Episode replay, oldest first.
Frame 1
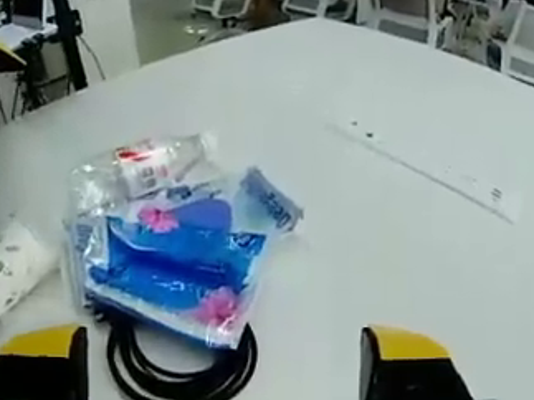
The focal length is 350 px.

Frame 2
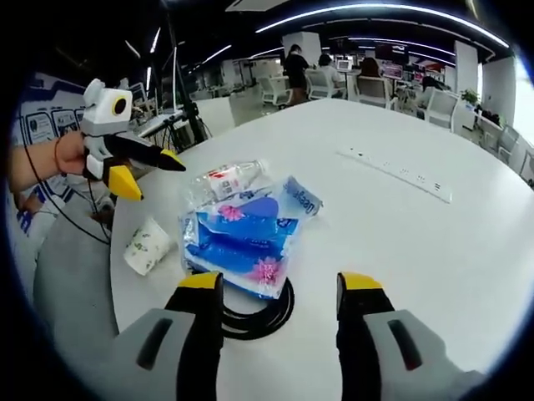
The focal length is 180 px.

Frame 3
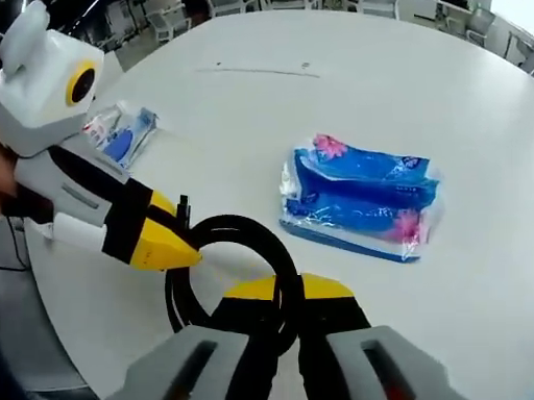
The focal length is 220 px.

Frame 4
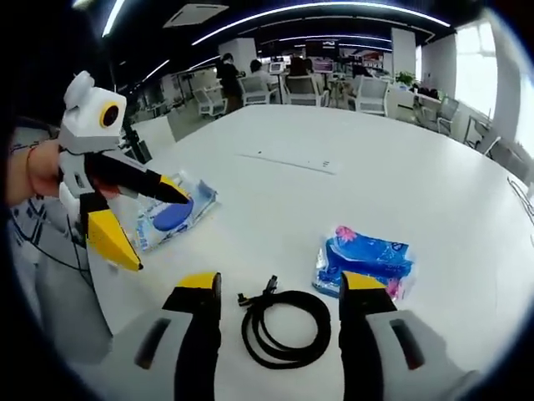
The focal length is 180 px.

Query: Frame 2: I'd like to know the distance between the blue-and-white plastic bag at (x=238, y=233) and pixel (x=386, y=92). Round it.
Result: 229 cm
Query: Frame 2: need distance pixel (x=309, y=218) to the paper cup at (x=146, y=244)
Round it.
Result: 24 cm
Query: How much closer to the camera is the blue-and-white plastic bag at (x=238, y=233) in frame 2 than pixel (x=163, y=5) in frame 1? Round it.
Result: 400 cm
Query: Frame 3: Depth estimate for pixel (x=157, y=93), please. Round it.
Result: 40 cm
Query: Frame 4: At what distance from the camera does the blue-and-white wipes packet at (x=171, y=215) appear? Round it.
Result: 33 cm
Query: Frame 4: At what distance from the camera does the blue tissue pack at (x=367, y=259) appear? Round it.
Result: 20 cm
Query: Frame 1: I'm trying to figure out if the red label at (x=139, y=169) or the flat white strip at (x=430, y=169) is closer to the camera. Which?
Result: The red label
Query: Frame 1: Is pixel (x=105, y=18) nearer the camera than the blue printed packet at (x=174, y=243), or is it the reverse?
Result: The blue printed packet at (x=174, y=243)
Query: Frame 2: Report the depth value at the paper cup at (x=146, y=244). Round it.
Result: 19 cm
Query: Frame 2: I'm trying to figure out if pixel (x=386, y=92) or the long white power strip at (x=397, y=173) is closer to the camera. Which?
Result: The long white power strip at (x=397, y=173)
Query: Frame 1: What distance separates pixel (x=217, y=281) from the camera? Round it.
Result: 25 cm
